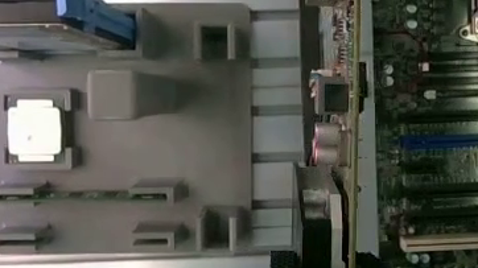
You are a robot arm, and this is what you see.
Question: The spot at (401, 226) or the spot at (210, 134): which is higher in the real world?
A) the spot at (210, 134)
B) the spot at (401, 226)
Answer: B) the spot at (401, 226)

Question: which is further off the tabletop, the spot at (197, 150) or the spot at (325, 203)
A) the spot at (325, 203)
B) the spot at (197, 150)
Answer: A) the spot at (325, 203)

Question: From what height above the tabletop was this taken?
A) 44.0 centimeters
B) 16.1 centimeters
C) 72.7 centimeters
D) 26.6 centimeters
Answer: A) 44.0 centimeters

